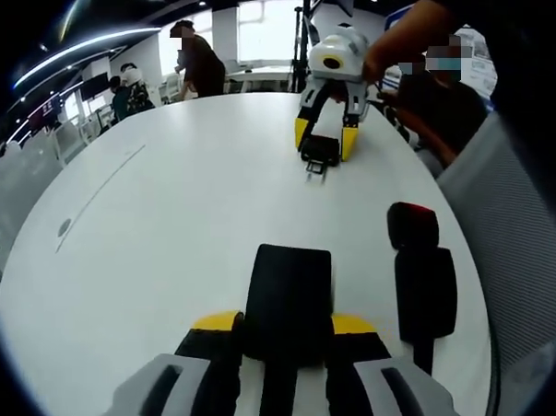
the surface at x=352, y=161 or the surface at x=136, y=225 nearer to camera surface at x=136, y=225
If I'm looking through this camera, how far away is the surface at x=146, y=111? Measure in cm. Round it. Digits only. 71
Okay, the surface at x=178, y=182 versus the surface at x=395, y=249: which one's closer to the camera? surface at x=395, y=249
Find the depth of the surface at x=168, y=216. Measure in cm. Round it. Digits only. 20
The surface at x=377, y=190 and the surface at x=146, y=111: distance? Measure in cm. Round it. Digits only. 103
The surface at x=352, y=161 and the surface at x=178, y=182: distance? Measure in cm. Round it. Digits only. 26
What's the distance to the surface at x=377, y=190 from the camera position? Measure in cm. Round it. Digits only. 23
Please compute the straight-line distance between the surface at x=168, y=216 and the surface at x=395, y=249. Measure in cm. Round it. Digits only. 25
